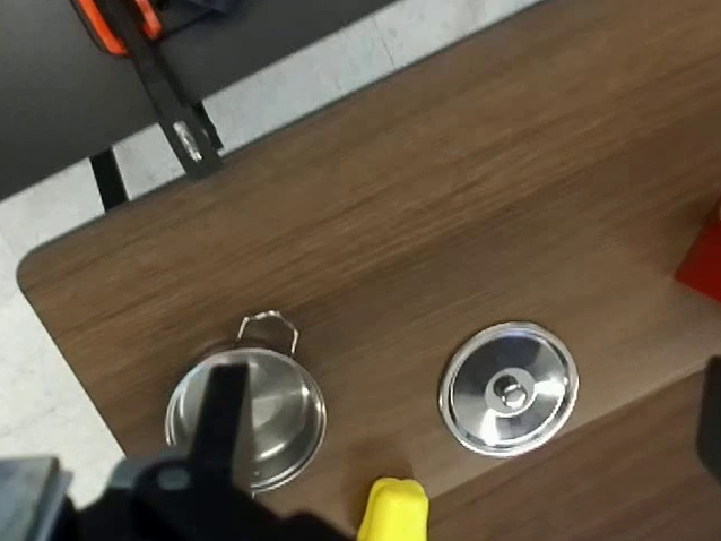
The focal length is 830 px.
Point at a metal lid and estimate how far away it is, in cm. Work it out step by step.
Location: (507, 386)
Edges: (452, 434), (564, 345)
Size in the image = √((564 − 452)² + (434 − 345)²) = 143 px
True size ≈ 10.1 cm
Distance = focal length × true size ÷ size in the image = 830 × 10.1 ÷ 143 = 58.6 cm
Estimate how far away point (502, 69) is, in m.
0.522
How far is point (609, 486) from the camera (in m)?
0.626
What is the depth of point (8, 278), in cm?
123.0
